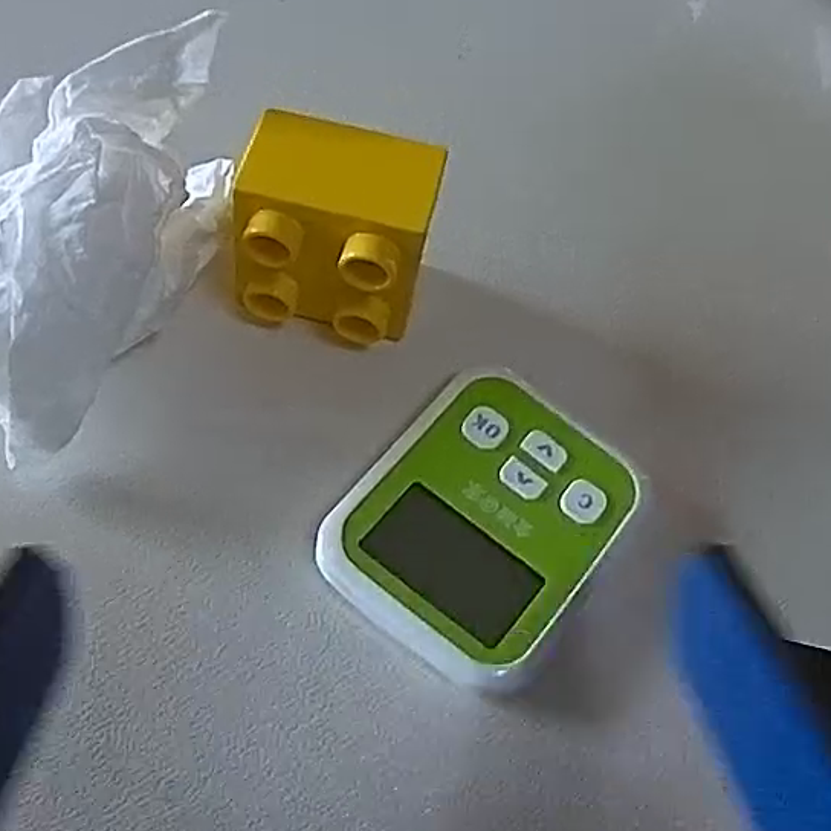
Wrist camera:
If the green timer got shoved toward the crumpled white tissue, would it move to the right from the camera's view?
No.
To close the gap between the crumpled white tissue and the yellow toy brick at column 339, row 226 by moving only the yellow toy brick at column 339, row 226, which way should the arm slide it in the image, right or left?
Left.
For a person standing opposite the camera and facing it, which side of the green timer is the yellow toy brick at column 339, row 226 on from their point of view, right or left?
Right.
